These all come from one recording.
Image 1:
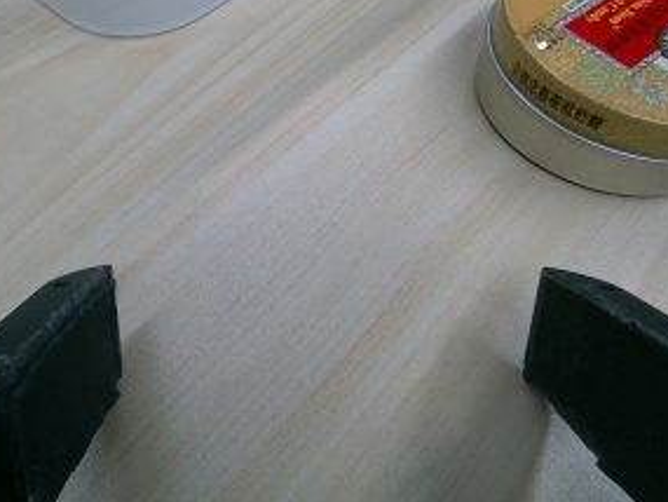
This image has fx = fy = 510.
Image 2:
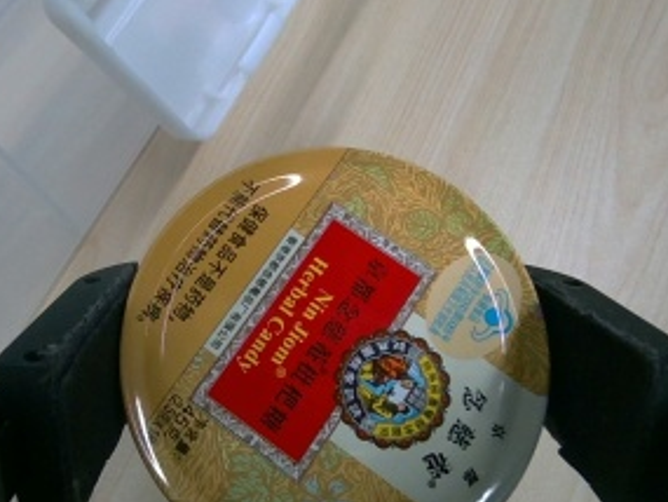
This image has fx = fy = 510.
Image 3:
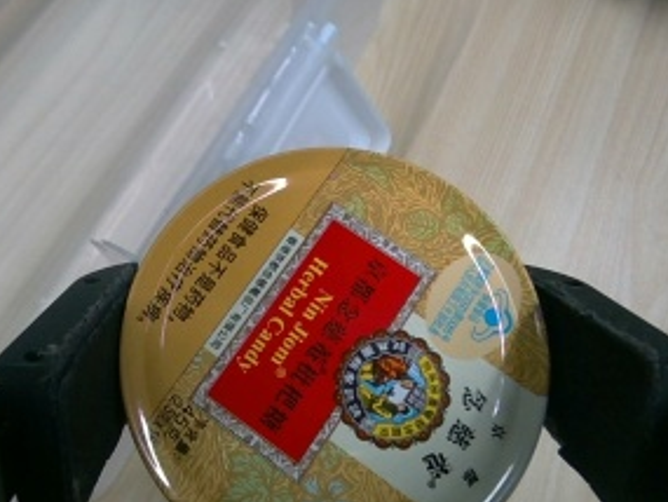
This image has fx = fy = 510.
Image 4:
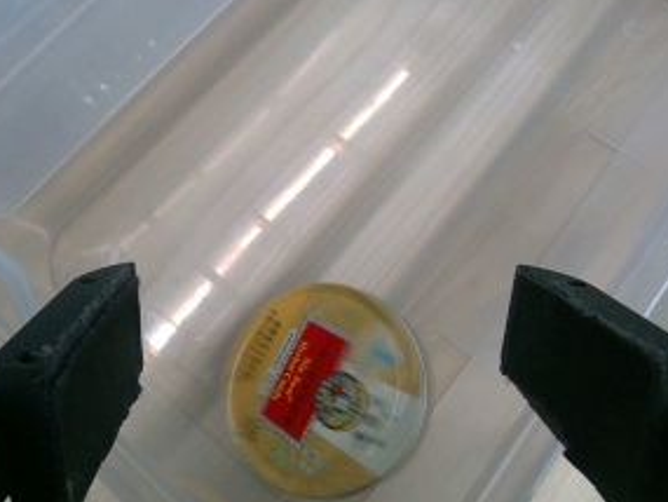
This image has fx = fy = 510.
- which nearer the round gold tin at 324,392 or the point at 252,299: The round gold tin at 324,392
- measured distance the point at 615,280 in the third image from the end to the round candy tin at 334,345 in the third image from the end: 15 centimeters
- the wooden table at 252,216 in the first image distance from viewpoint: 12 centimeters
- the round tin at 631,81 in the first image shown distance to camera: 12 centimeters
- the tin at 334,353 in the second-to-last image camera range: 8 centimeters
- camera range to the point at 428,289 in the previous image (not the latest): 8 centimeters
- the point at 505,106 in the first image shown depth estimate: 13 centimeters
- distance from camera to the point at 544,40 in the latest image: 27 centimeters
